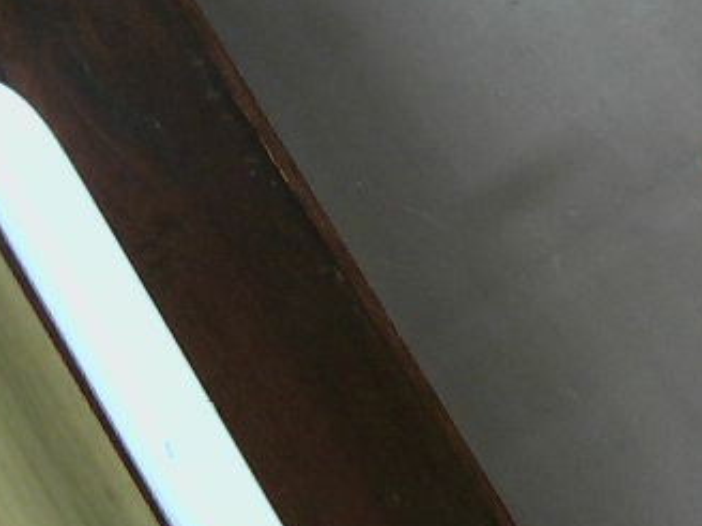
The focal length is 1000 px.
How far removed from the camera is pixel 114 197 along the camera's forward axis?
23.6 centimetres

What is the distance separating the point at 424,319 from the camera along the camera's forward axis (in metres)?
0.31

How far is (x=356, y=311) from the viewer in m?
0.30

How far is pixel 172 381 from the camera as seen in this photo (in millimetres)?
151

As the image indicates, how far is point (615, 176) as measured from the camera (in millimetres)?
269

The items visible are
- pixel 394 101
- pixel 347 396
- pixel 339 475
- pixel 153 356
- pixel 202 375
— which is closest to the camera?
pixel 153 356

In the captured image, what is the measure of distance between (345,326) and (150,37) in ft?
0.33

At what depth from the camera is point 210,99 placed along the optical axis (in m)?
0.29

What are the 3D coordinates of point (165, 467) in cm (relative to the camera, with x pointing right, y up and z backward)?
(-2.6, -2.9, -14.7)

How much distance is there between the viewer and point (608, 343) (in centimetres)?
28.3

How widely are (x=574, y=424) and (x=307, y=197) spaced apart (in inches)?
4.16

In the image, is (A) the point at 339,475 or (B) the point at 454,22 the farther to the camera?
(B) the point at 454,22

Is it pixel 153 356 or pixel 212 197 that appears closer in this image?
pixel 153 356

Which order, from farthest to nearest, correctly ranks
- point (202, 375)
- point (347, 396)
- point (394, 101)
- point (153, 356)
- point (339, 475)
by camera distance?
point (394, 101) > point (347, 396) > point (339, 475) > point (202, 375) > point (153, 356)

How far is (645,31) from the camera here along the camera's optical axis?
0.26 m

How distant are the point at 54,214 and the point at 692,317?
18.3 cm

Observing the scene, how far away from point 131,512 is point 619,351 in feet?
0.51

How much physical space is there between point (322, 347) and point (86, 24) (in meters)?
0.11

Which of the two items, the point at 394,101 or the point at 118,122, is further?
the point at 394,101

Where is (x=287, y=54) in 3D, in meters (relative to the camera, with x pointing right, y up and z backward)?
(-0.019, 0.064, -0.306)

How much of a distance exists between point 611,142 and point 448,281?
2.59 inches

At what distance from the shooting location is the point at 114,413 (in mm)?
149

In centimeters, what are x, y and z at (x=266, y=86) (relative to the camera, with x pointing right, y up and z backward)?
(-2.6, 5.5, -31.2)
